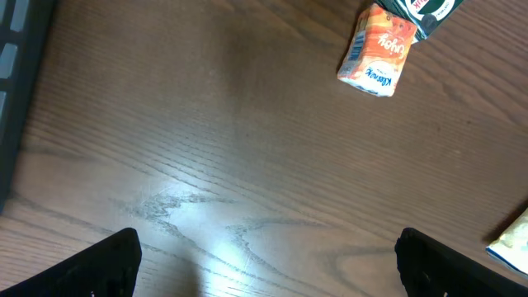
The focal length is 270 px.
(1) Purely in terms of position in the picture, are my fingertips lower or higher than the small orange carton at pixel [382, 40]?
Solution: lower
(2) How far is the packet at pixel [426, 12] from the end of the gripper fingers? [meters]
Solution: 0.276 m
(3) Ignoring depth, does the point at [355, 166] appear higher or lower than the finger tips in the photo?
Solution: higher
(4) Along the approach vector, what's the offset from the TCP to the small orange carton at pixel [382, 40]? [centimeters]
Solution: 19.7 cm
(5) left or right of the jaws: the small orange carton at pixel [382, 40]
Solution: right
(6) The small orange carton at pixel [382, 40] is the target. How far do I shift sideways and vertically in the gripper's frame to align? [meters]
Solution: 0.109 m right; 0.054 m up
